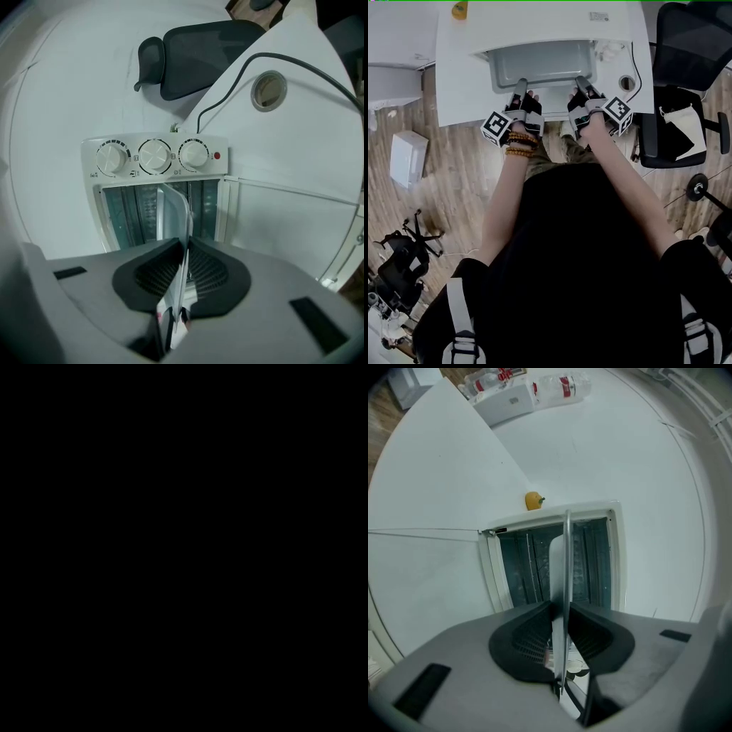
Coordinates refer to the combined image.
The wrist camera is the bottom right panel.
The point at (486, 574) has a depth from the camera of 18.0 centimetres.
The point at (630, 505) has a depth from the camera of 50.0 centimetres.
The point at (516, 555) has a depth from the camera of 27.8 centimetres.
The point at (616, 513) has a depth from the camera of 15.3 centimetres.
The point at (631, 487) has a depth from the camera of 48.6 centimetres.
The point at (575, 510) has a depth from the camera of 16.4 centimetres.
